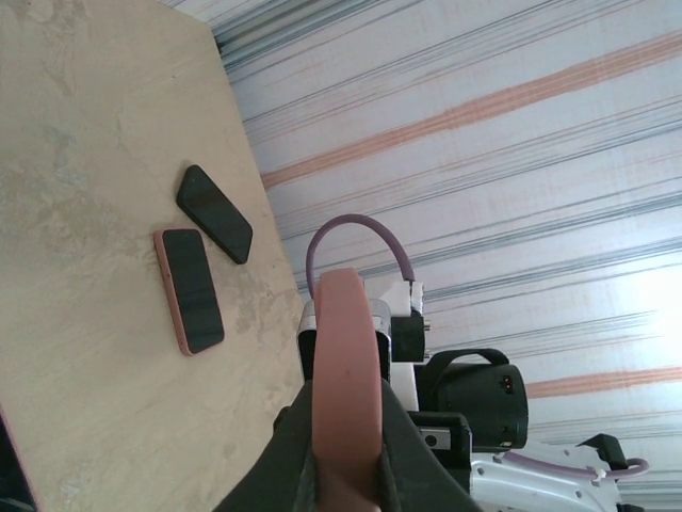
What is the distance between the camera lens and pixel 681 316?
2.245 feet

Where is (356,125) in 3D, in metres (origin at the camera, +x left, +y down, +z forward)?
(-0.035, -0.228, 0.742)

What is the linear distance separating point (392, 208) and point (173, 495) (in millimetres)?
548

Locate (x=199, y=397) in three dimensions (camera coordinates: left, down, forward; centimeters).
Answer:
(15.8, 16.6, 47.7)

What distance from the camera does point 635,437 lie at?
756mm

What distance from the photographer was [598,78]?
630mm

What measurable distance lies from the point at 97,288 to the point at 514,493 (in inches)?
16.23

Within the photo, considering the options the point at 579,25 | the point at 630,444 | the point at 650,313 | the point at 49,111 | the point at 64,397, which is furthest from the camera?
the point at 630,444

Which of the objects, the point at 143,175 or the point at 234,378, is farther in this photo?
the point at 234,378

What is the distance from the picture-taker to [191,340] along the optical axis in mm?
471

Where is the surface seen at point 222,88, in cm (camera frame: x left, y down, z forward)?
(19.1, -27.5, 68.8)

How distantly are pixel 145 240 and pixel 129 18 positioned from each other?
289mm

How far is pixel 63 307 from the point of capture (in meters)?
0.352

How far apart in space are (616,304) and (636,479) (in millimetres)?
355

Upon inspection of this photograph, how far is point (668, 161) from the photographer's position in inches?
24.95

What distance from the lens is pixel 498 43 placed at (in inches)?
25.67

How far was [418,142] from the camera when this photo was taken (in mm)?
723

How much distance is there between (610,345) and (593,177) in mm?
298

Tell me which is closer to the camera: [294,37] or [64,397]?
[64,397]

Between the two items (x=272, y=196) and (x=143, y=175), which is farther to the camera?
(x=272, y=196)

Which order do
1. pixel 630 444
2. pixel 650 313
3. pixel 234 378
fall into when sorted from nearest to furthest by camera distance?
pixel 234 378, pixel 650 313, pixel 630 444

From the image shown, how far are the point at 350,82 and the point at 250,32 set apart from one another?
0.640 ft

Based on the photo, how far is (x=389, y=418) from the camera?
0.076 m
